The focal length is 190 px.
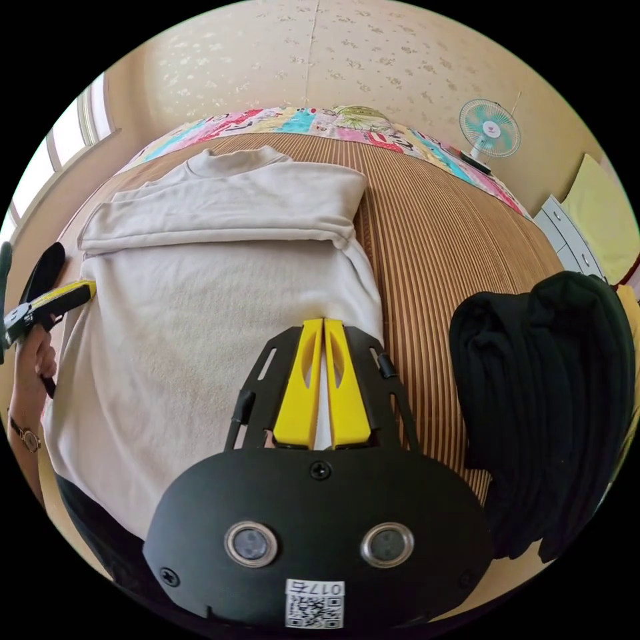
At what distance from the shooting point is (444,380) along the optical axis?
178 mm

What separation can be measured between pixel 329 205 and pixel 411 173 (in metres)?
0.429

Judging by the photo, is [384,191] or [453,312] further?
[384,191]

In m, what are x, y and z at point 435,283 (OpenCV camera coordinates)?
(0.166, -0.060, 0.231)

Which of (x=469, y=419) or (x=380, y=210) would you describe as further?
(x=380, y=210)

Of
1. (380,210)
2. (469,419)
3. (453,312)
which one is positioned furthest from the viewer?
(380,210)

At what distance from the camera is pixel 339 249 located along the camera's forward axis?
0.698 ft

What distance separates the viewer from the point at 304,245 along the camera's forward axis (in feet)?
0.742

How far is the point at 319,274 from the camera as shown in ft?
0.688

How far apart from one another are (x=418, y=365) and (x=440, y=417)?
0.064m

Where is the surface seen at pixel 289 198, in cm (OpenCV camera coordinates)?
(-4.5, -18.9, 23.7)

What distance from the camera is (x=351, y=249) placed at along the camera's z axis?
20.7 centimetres

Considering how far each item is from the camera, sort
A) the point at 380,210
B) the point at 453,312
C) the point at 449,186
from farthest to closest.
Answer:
the point at 449,186 > the point at 380,210 > the point at 453,312

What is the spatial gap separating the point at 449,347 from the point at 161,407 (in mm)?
329

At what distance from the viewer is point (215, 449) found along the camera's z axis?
13.3cm

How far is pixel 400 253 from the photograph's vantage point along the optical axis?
249mm

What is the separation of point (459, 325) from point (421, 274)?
92mm

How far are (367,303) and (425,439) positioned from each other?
0.517ft

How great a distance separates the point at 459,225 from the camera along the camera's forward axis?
0.307m

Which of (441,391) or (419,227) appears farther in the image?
(419,227)

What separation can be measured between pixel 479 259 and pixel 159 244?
55.4 centimetres

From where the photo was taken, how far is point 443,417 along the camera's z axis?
16.2cm

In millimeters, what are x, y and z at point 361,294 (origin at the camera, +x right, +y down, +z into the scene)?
(44, -33, 192)
